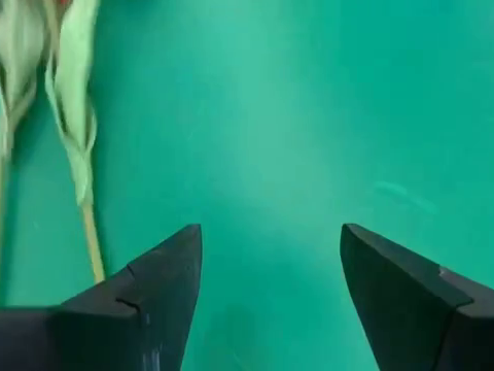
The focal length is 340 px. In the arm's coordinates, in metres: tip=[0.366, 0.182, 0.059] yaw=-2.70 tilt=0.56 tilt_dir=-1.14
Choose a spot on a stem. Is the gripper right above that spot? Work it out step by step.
Stem: at (87, 207)
Where the gripper would land: (261, 244)
Gap right in the image ~ -0.087 m
Gap up in the image ~ 0.018 m
Image right, in the arm's axes = (cos(yaw), sin(yaw)) = (cos(-2.70), sin(-2.70)) = (-0.904, -0.427)
Image up, in the arm's axes = (-sin(yaw), cos(yaw)) = (0.427, -0.904)
Move = gap right * image right + gap up * image up = -0.087 * (-0.904, -0.427) + 0.018 * (0.427, -0.904) = (0.086, 0.021) m
Target = tip + move = (0.366, 0.182) + (0.086, 0.021) = (0.452, 0.203) m
Length of the move = sqrt(0.086**2 + 0.021**2) = 0.089 m
Lined up (within 0.02 m)? 0.089 >= 0.02, so no
